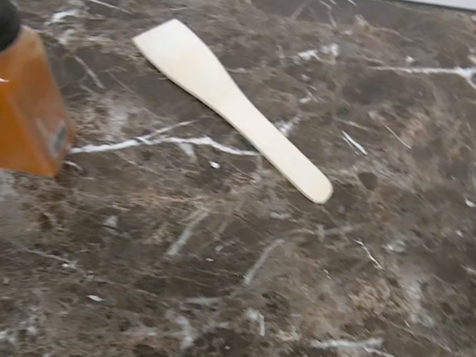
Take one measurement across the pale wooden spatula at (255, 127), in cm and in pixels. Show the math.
Physical size ≈ 21.0 cm
Edge pixels: (152, 28), (328, 197)
Size in the image = sqrt((328 - 152)^2 + (197 - 28)^2) = 244 px
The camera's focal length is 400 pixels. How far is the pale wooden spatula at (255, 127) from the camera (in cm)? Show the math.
Distance from the camera = focal length * physical size / size in the image = 400 * 21.0 / 244 = 34.4 cm
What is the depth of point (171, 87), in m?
0.328
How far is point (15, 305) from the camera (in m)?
0.234
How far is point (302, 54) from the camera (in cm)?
37.3
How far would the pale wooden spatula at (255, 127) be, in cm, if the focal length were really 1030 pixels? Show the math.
Distance from the camera = focal length * physical size / size in the image = 1030 * 21.0 / 244 = 88.6 cm
